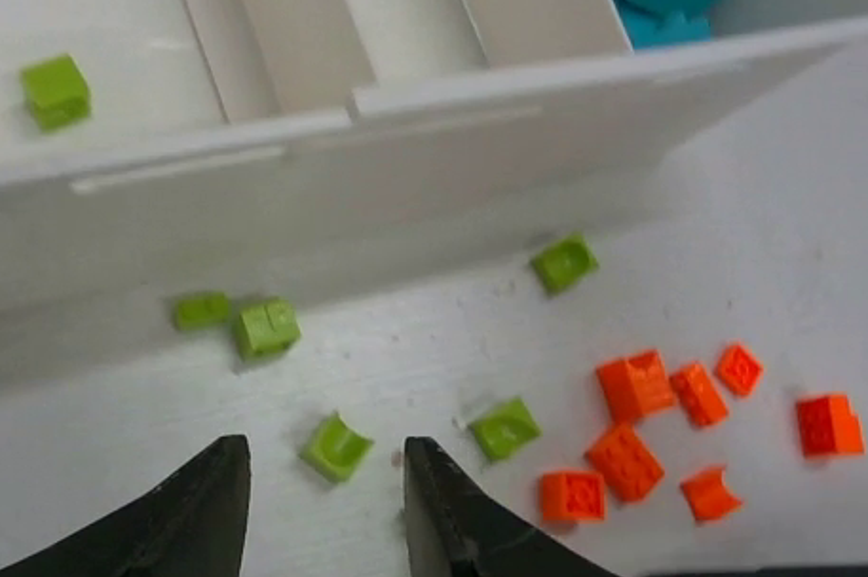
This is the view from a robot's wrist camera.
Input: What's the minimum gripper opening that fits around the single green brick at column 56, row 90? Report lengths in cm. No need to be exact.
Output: 2 centimeters
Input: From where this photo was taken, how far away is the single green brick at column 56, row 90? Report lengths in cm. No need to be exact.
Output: 22 centimeters
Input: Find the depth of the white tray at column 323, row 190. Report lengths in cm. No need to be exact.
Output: 20 centimeters
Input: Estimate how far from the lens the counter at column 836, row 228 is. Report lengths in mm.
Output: 333 millimeters
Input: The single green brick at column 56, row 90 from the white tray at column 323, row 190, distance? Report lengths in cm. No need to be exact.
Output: 9 centimeters
